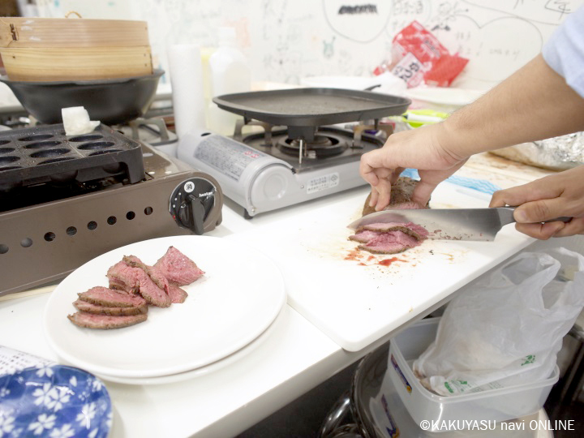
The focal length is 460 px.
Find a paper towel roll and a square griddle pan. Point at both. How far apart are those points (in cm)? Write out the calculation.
Paper towel roll: pixel (186, 88), depth: about 88.7 cm
Square griddle pan: pixel (312, 106), depth: about 85.6 cm
Difference across the image: about 24.4 cm
Depth difference = 88.7 - 85.6 = 3.1 cm
Total distance = sqrt(difference across the image^2 + depth difference^2) = sqrt(24.4^2 + 3.1^2) = 24.6 cm
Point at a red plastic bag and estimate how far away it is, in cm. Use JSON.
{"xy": [423, 58], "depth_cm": 125.7}
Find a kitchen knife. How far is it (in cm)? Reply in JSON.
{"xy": [449, 221], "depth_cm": 64.7}
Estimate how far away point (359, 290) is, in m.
0.551
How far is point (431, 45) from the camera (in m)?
1.245
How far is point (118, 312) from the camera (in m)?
0.477
